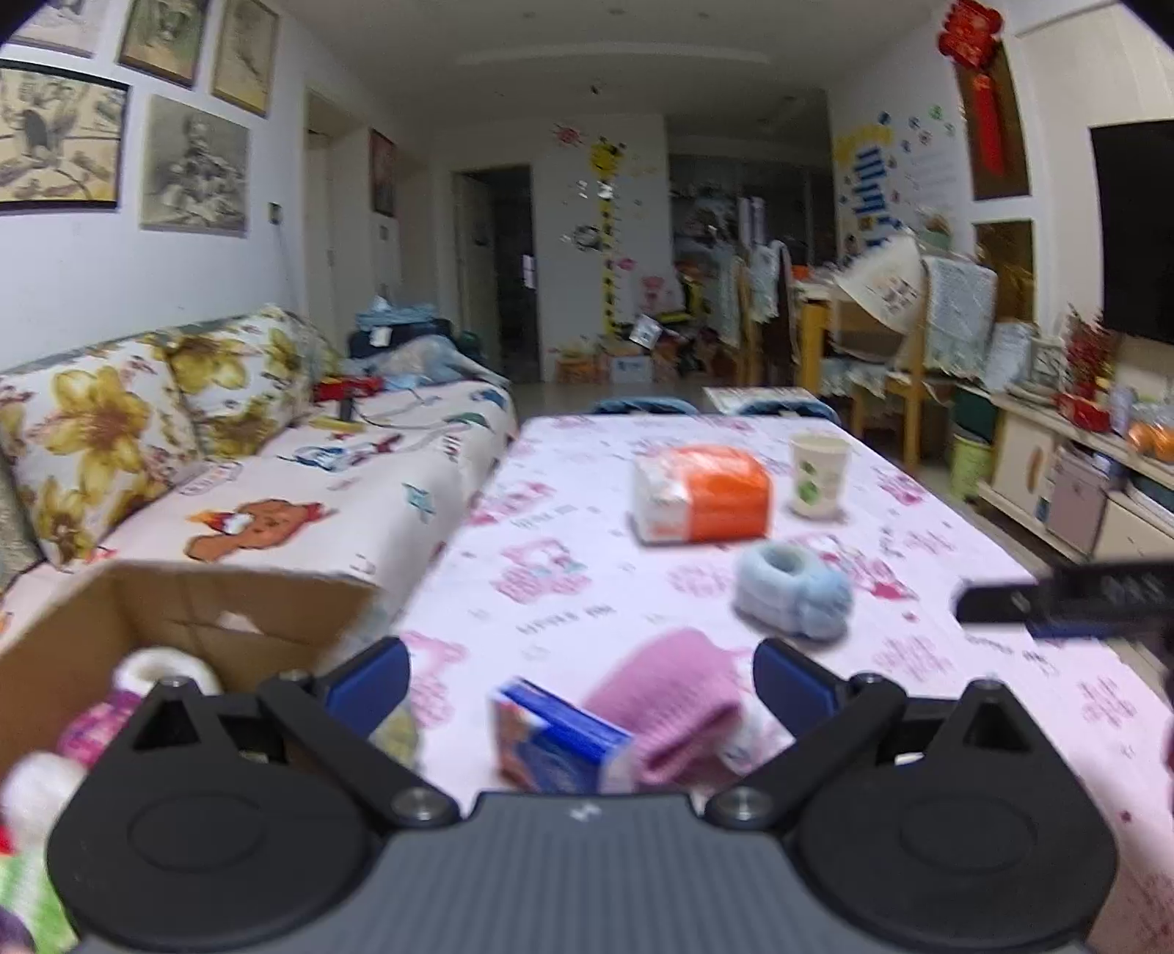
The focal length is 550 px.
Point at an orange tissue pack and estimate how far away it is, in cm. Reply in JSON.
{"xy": [700, 496], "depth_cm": 46.0}
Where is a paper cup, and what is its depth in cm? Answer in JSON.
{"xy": [817, 474], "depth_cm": 49.7}
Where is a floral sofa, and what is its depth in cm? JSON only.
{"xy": [221, 456], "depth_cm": 106.9}
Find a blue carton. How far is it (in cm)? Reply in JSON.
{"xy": [558, 745], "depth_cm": 21.1}
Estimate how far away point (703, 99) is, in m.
2.758
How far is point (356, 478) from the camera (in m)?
0.978
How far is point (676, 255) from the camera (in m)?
4.031
